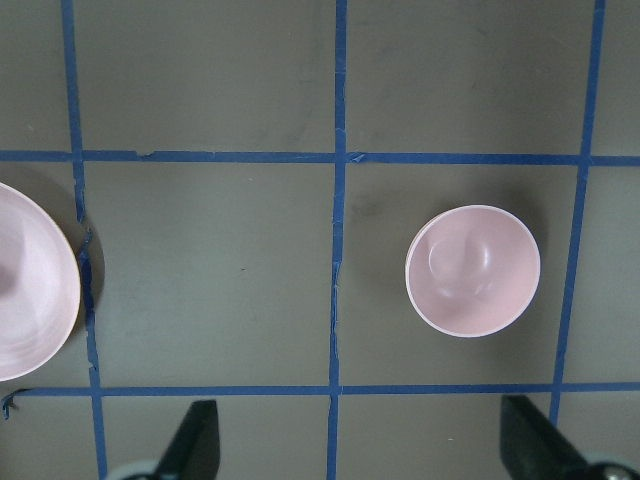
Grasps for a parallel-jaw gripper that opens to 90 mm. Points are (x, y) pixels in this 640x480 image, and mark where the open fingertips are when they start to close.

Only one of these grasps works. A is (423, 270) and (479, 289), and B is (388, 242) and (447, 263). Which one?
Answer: B

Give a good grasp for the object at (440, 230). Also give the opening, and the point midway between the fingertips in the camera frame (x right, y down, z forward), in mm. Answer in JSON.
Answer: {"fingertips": [[467, 264], [501, 334]], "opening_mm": 78, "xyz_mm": [154, 55, 437]}

